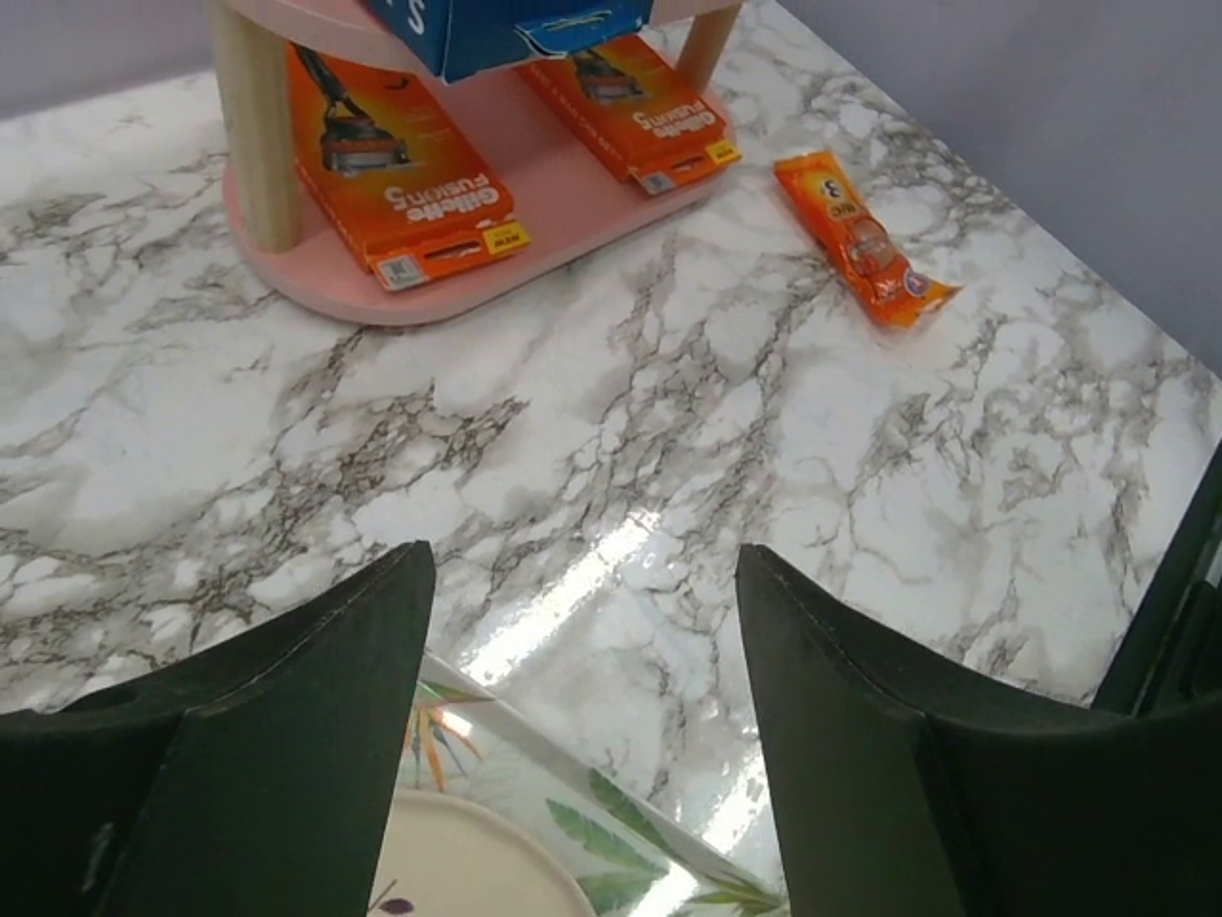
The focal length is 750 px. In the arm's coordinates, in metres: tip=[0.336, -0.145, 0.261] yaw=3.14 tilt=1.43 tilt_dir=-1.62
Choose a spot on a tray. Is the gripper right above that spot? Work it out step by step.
Tray: at (468, 749)
Going straight down, the gripper lands at: (466, 766)
Error right in the picture ≈ 0.000 m
Error up in the picture ≈ 0.008 m
Picture right, in the arm's axes = (cos(yaw), sin(yaw)) = (cos(3.14), sin(3.14)) = (-1.000, 0.002)
Picture up, in the arm's axes = (-sin(yaw), cos(yaw)) = (-0.002, -1.000)
Move = error right * picture right + error up * picture up = 0.000 * (-1.000, 0.002) + 0.008 * (-0.002, -1.000) = (0.000, -0.008) m
Goal = tip + move = (0.336, -0.145) + (0.000, -0.008) = (0.336, -0.153) m
Distance to move = sqrt(0.000^2 + (-0.008)^2) = 0.008 m
Lined up (within 0.02 m)? 0.008 < 0.02, so yes
